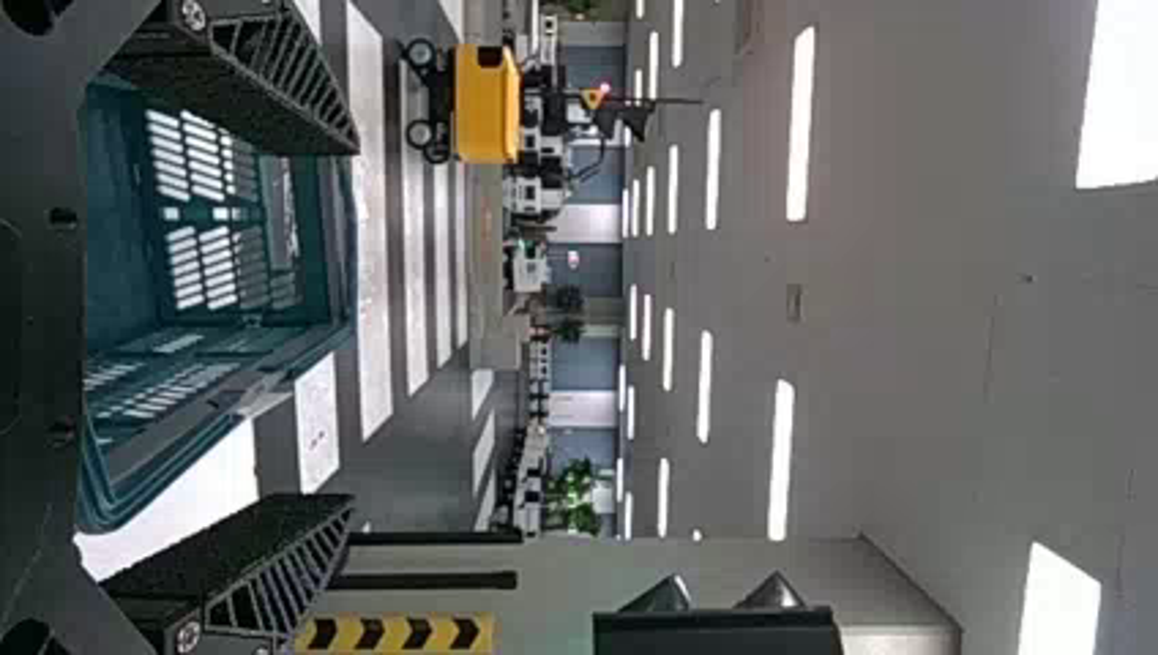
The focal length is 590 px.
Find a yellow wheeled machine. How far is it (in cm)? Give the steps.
Location: (468, 75)
Opposite edges: (462, 45), (462, 159)
Size in pixels = 159 - 45 = 114 px
Physical size ≈ 73.4 cm
Distance = focal length * physical size / size in pixels = 590 * 73.4 / 114 = 379.9 cm
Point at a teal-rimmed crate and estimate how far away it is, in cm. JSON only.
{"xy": [222, 225], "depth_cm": 46.2}
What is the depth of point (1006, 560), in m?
2.145
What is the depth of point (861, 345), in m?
3.213
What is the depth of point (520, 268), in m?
9.169
